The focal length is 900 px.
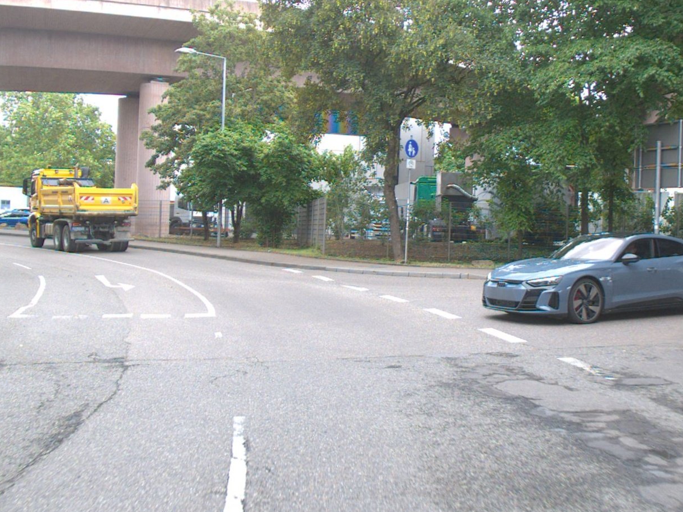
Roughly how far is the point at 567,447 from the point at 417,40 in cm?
2351

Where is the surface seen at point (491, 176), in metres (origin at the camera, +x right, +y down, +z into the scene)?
(5.00, -2.50, 29.68)

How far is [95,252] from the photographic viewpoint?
128ft

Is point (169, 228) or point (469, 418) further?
point (169, 228)

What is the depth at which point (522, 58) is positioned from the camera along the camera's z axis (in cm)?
2880

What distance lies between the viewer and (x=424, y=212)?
3580 centimetres

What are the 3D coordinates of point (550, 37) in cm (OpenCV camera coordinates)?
(703, -703, 2986)

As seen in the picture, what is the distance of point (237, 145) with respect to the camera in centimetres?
3915

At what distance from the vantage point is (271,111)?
47.8 m

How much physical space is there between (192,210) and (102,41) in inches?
429

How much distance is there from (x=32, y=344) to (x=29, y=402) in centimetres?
398

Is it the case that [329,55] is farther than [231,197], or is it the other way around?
[231,197]

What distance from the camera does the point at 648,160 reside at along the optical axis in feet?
92.2

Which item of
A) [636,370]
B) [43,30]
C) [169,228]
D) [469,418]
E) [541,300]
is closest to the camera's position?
[469,418]

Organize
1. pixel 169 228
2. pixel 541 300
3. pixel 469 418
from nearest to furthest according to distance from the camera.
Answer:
1. pixel 469 418
2. pixel 541 300
3. pixel 169 228

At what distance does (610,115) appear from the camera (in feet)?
96.3

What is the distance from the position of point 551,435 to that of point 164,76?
5038 centimetres

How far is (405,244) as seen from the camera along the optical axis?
1466 inches

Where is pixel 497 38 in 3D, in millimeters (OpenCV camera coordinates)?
(5260, -7009, 30032)

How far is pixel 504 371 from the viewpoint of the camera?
949cm

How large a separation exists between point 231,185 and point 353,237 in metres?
6.62

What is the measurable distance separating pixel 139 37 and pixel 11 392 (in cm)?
4690

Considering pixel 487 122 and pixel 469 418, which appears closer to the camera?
pixel 469 418
